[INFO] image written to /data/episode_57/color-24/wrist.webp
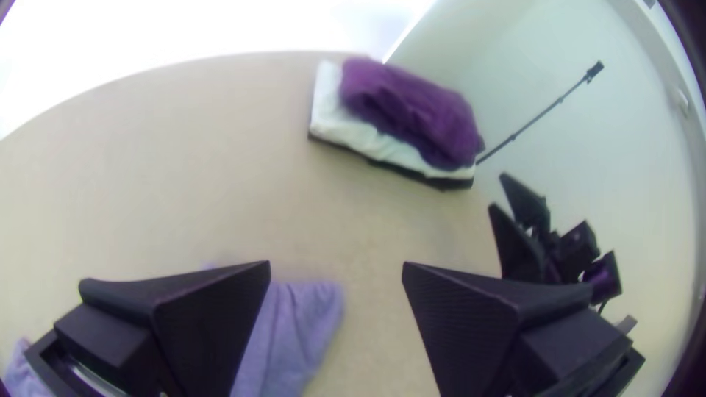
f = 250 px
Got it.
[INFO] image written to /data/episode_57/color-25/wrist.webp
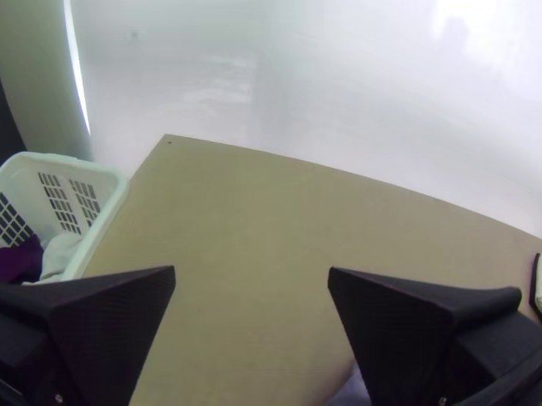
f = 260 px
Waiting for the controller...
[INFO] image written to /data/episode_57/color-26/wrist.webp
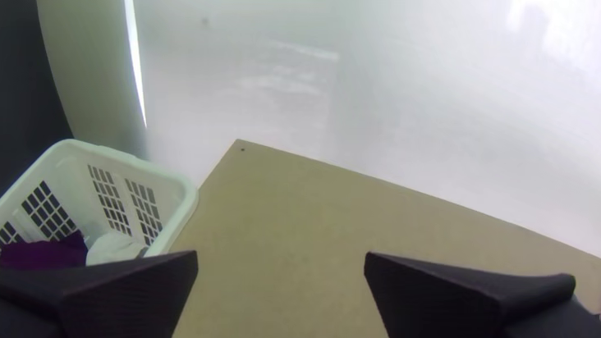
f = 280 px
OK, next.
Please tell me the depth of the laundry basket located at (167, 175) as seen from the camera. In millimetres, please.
Around 410 mm
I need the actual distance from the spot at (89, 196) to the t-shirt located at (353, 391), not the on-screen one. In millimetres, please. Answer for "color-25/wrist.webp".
Around 544 mm
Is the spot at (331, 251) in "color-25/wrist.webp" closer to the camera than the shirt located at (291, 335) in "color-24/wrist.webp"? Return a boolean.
False
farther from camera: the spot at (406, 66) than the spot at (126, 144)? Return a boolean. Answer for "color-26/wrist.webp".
False
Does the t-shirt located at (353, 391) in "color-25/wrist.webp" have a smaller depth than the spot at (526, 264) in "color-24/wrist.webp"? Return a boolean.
False
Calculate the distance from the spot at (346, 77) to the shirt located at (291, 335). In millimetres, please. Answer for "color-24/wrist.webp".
Around 336 mm
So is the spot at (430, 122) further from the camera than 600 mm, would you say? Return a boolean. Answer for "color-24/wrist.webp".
False
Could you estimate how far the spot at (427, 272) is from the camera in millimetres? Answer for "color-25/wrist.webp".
Around 351 mm
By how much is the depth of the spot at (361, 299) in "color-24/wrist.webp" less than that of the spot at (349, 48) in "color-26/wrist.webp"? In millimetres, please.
193 mm
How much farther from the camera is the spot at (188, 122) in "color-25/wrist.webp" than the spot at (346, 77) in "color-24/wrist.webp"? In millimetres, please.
266 mm
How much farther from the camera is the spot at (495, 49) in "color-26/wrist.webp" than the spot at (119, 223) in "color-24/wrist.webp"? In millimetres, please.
187 mm
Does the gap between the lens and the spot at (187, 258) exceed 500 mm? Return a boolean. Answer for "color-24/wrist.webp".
False
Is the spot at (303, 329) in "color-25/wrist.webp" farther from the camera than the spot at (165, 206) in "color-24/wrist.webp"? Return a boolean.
True
